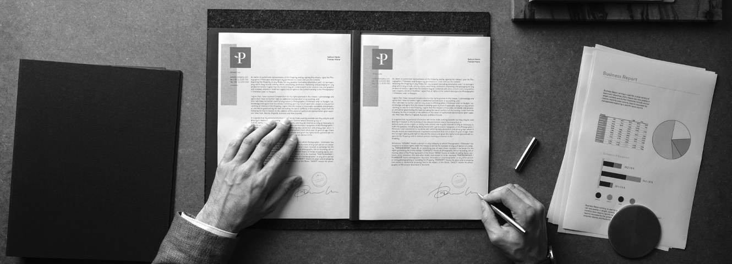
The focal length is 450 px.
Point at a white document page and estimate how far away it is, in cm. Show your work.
Location: (572, 139)
Endpoints: (558, 230), (606, 48)
Size in pixels = √((606 - 558)² + (230 - 48)²) = 188 px
Physical size ≈ 29.9 cm
Depth = focal length × physical size / size in pixels = 450 × 29.9 / 188 = 71.6 cm
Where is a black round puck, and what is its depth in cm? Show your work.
Location: (634, 231)
Endpoints: (615, 250), (652, 213)
Size in pixels = √((652 - 615)² + (250 - 213)²) = 52 px
Physical size ≈ 8.3 cm
Depth = focal length × physical size / size in pixels = 450 × 8.3 / 52 = 71.8 cm
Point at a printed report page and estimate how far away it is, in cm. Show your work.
Location: (639, 144)
Endpoints: (605, 235), (659, 62)
Size in pixels = √((659 - 605)² + (235 - 62)²) = 181 px
Physical size ≈ 28.5 cm
Depth = focal length × physical size / size in pixels = 450 × 28.5 / 181 = 70.9 cm
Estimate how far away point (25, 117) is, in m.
0.68
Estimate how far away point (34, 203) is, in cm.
67.9
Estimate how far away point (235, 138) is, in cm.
67.4
